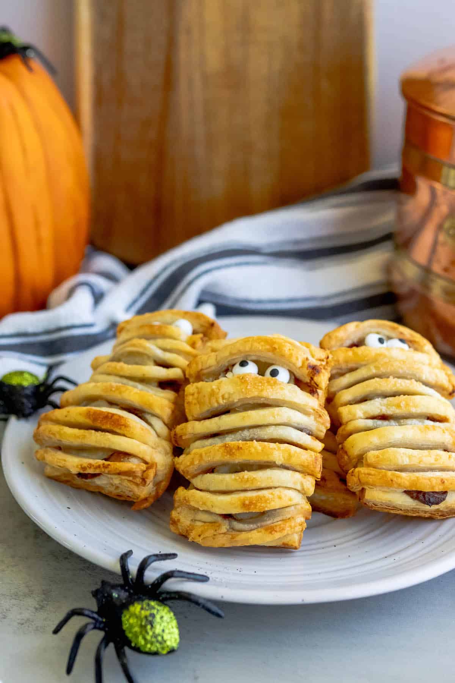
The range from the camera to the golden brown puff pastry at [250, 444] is 0.45 m.
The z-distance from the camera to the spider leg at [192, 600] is 0.42 m.
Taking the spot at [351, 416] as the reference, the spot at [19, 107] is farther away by 0.18 m.
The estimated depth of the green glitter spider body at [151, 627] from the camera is 0.41 m.
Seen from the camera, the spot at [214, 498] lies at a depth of 0.45 m.
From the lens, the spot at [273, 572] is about 0.44 m away.
